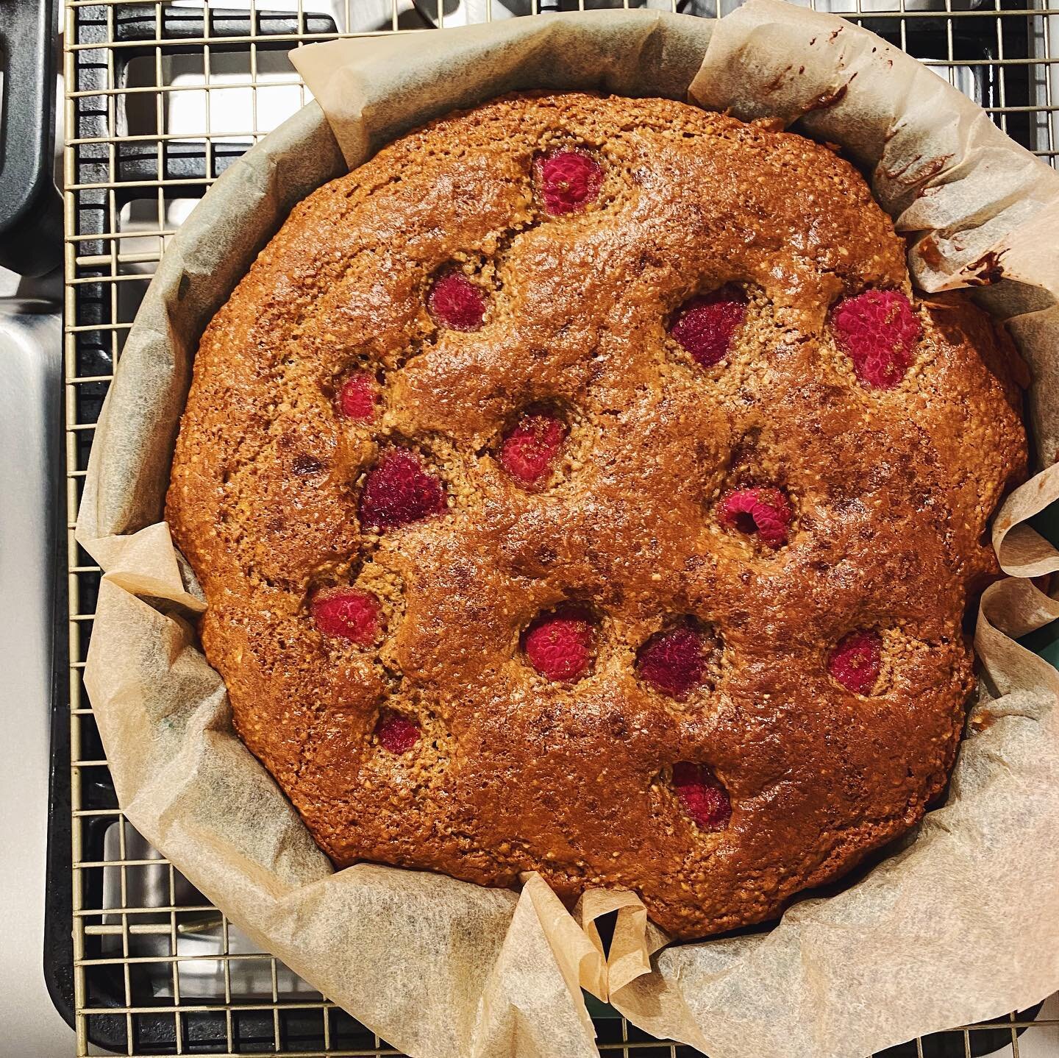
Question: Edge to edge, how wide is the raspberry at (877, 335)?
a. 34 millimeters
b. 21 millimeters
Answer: b

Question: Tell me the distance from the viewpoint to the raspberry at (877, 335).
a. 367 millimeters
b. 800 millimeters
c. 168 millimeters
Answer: a

